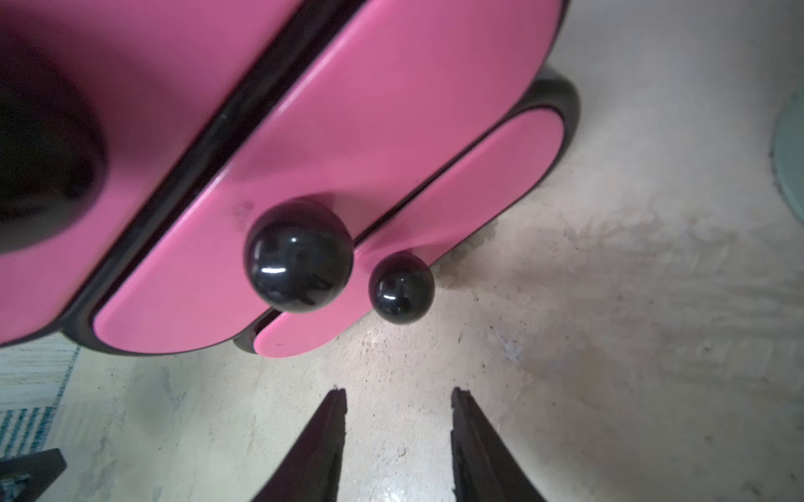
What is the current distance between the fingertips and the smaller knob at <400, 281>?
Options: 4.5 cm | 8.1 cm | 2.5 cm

4.5 cm

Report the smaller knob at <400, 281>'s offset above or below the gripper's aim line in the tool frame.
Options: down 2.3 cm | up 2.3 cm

up 2.3 cm

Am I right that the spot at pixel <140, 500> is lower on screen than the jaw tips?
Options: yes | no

yes

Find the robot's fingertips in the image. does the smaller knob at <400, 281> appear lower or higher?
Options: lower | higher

higher

